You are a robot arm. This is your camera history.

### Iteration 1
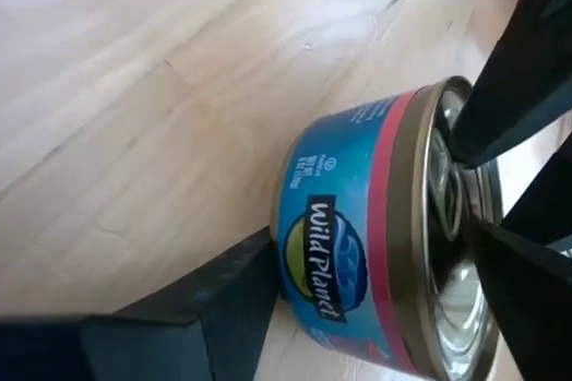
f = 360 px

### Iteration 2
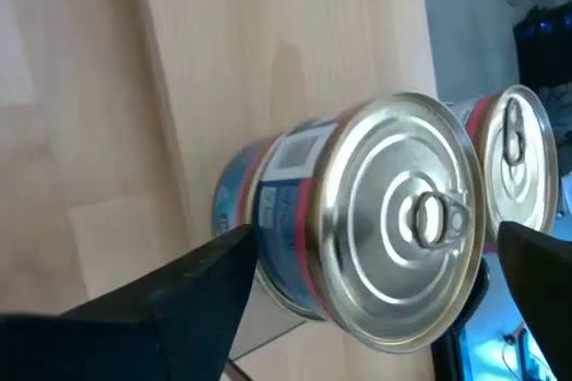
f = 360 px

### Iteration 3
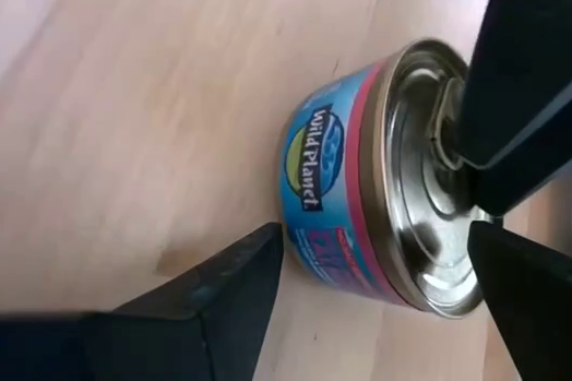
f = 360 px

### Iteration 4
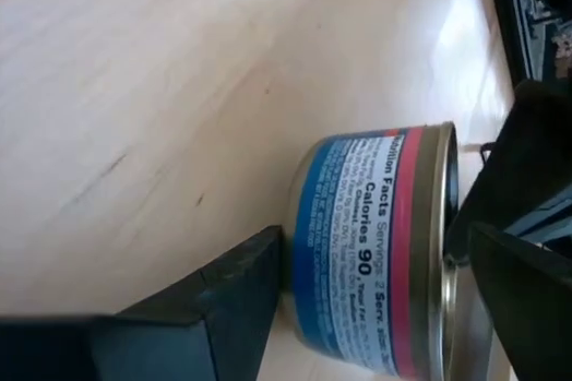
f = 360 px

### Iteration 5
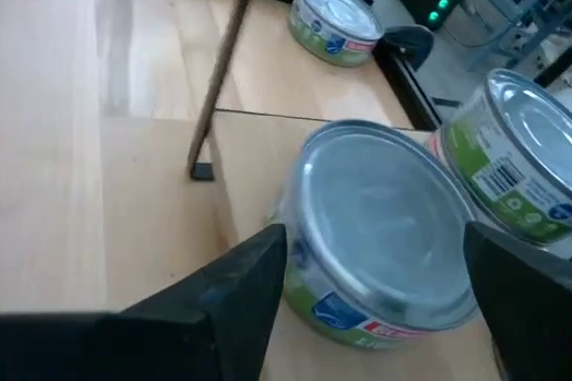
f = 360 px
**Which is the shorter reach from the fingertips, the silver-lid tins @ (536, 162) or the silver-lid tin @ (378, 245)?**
the silver-lid tin

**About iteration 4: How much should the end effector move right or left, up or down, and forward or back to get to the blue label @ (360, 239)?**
Head 4 mm left, 6 mm up and 8 mm back.

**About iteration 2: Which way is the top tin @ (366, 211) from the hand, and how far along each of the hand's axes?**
2 mm left, 11 mm up and 2 mm forward, gripper frame.

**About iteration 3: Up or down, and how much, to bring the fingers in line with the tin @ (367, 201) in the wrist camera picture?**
About 19 mm up.

